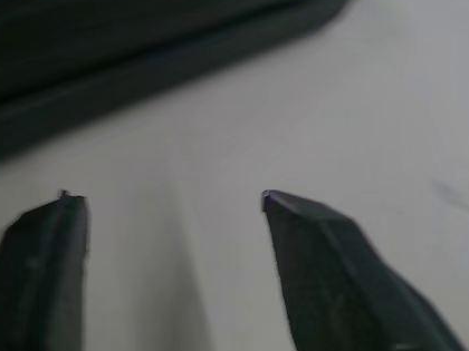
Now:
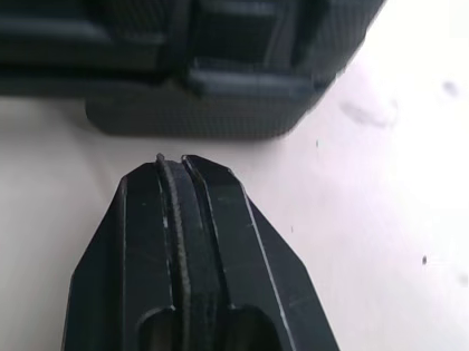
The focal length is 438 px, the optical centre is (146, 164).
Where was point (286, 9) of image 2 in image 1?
moved
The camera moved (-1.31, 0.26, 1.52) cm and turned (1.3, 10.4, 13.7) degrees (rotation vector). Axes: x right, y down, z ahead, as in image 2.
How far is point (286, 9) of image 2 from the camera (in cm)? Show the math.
Same point in image 1: it moved, so can't triangulate
Depth by eye ≈ 8.2 cm
